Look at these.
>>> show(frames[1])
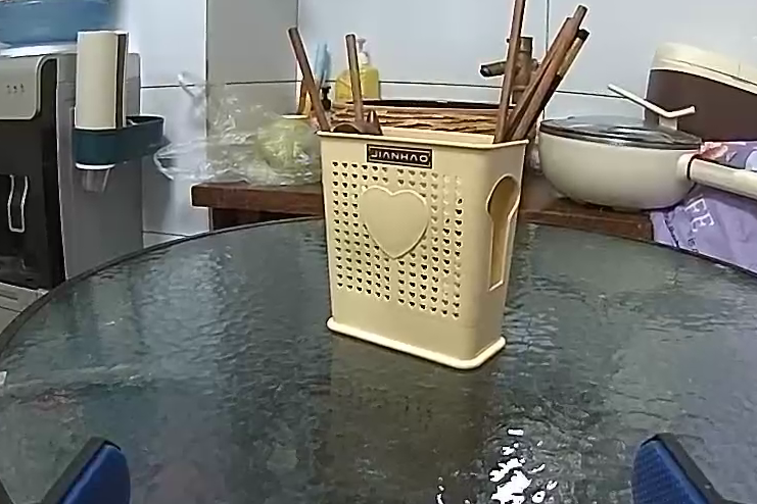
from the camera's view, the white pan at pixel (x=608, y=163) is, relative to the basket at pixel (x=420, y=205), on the right.
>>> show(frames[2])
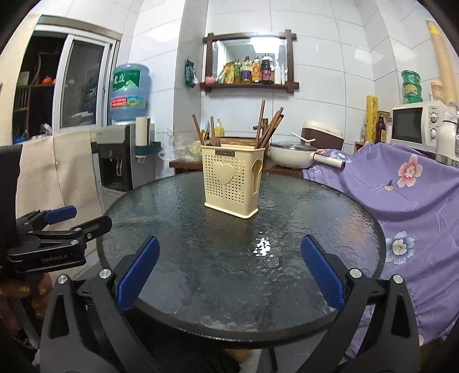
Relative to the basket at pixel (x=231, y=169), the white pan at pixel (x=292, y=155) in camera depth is farther.
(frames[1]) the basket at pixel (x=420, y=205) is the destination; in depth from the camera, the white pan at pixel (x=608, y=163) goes closer
